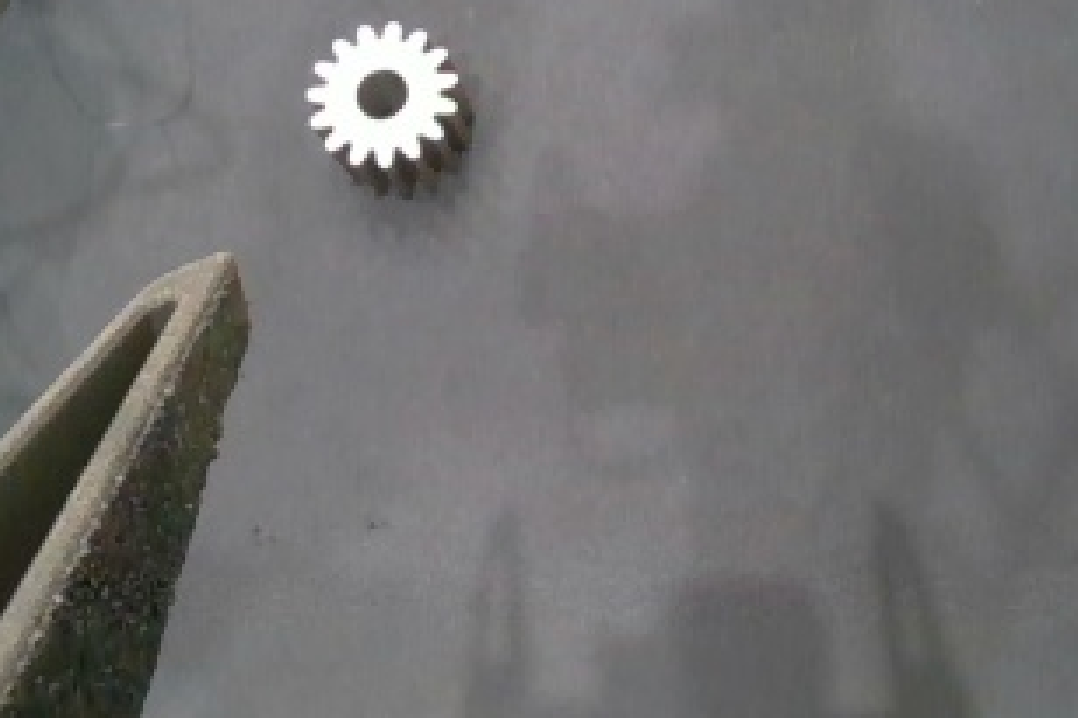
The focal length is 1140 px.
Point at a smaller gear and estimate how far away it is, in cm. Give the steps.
Location: (393, 117)
Opposite edges: (334, 48), (450, 165)
Span in the image = sqrt((450 - 334)^2 + (165 - 48)^2) = 165 px
True span ≈ 4.5 cm
Distance = focal length * true span / span in the image = 1140 * 4.5 / 165 = 31.1 cm
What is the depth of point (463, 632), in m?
0.307
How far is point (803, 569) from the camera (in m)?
0.302
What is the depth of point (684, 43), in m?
0.332
